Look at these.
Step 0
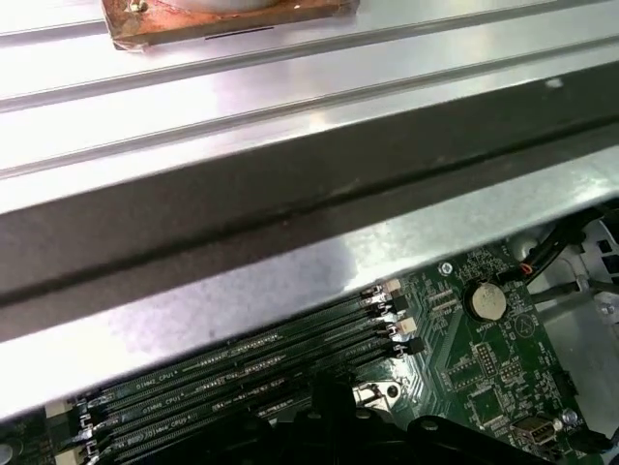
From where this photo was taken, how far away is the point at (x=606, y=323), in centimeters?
23.5 centimetres

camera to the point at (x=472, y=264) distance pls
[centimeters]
21.3 centimetres

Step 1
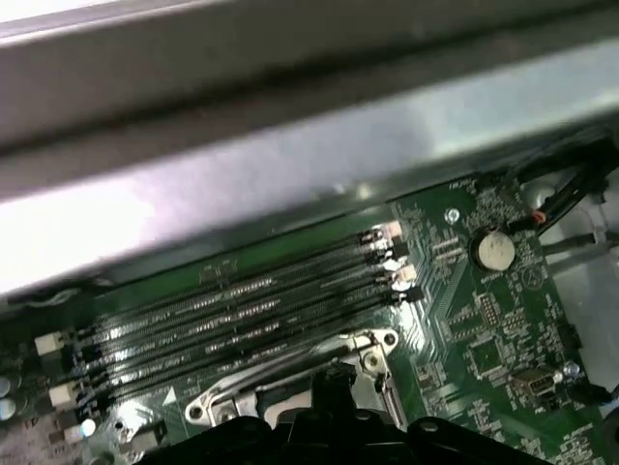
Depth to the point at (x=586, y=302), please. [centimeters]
21.9 centimetres

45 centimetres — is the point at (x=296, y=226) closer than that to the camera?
yes

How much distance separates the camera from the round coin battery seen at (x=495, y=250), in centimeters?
19.3 centimetres

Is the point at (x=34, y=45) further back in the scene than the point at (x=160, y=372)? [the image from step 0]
yes

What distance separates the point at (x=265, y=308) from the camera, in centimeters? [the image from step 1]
17.7 centimetres

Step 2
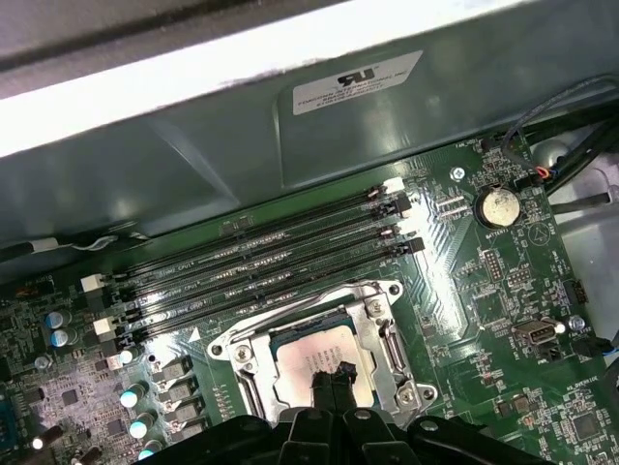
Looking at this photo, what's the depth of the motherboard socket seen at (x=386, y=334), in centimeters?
19.2 centimetres

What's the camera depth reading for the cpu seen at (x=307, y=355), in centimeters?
18.7 centimetres

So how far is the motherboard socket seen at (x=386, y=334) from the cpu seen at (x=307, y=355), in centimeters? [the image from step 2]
4.1 centimetres

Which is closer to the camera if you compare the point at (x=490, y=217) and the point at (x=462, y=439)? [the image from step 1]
the point at (x=462, y=439)

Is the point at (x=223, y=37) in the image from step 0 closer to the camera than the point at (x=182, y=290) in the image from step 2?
no

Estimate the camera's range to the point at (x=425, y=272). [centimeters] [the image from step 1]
19.2 centimetres

